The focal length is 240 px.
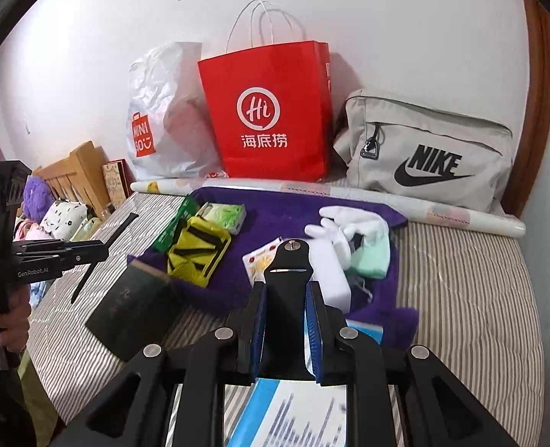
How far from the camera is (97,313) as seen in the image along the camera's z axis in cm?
21.3

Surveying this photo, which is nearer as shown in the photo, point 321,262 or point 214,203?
point 321,262

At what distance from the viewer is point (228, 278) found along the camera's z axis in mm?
308

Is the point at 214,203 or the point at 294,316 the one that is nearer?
the point at 294,316

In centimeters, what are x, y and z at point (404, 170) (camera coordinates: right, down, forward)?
(20.8, -8.7, 33.3)

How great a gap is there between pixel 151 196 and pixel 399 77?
24.65 inches

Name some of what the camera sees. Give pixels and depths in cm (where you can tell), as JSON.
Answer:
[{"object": "yellow pouch", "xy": [199, 251], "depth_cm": 31.8}, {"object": "wooden shelf", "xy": [79, 174]}, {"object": "dark green book", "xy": [132, 308], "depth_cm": 21.7}, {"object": "metal pin", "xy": [288, 270], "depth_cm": 13.0}]

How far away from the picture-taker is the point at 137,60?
0.37 meters

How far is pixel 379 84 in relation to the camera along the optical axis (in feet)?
1.27

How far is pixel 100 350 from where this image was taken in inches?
9.20

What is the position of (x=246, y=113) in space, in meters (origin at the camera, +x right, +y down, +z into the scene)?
(-0.056, -0.206, 0.406)

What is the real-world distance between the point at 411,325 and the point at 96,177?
113.4 cm

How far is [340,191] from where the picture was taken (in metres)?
0.37

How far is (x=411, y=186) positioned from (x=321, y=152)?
174 millimetres

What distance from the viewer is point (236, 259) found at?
331 millimetres

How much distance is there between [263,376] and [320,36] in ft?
1.74

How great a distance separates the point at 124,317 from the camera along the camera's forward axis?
207 millimetres

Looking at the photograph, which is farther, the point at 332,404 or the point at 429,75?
the point at 429,75
